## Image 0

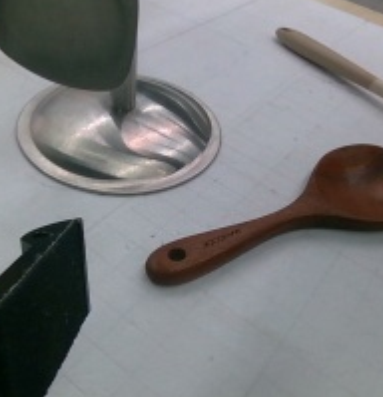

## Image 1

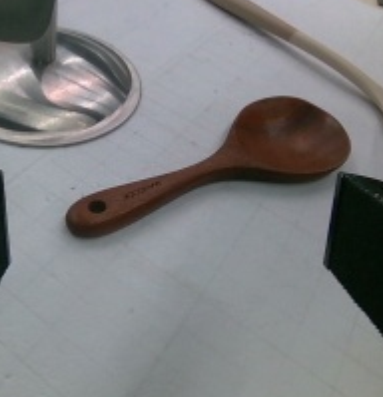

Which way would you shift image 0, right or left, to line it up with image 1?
Left
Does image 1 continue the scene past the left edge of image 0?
No
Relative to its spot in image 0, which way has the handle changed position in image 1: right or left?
Left
